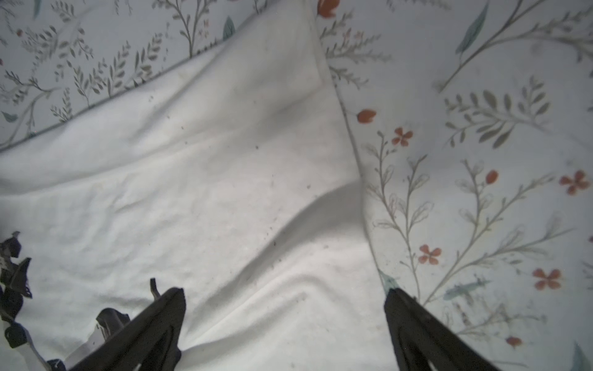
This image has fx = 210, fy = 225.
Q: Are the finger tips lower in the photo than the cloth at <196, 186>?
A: yes
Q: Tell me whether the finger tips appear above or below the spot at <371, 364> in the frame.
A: above
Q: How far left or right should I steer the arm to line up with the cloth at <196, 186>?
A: left 74 millimetres
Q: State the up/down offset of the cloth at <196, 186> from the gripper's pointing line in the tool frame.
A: up 4 millimetres
